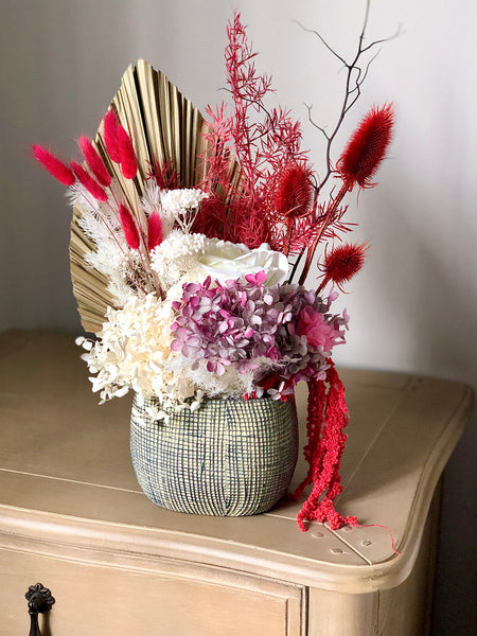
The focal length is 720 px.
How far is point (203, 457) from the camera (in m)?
0.801
